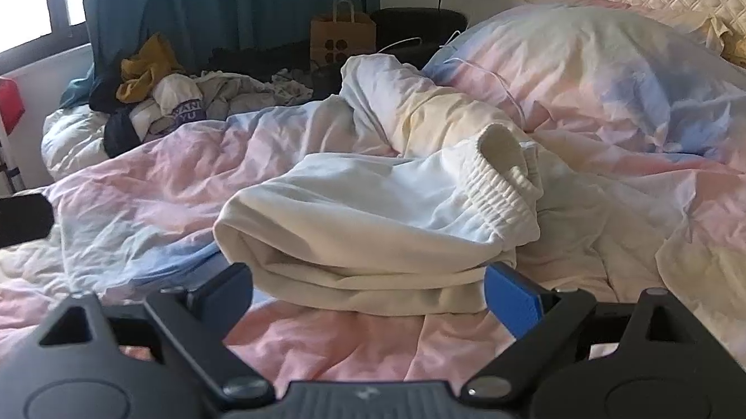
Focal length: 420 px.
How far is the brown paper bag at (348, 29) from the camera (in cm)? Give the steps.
Real size ~ 28.4 cm
Edge pixels: (310, 36), (375, 25)
Size in the image = sqrt((375 - 310)**2 + (36 - 25)**2) = 66 px
Depth = focal length * real size / size in the image = 420 * 28.4 / 66 = 180.7 cm
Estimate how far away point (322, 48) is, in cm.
174.5
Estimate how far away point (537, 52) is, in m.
0.664
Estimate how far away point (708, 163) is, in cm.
46.3
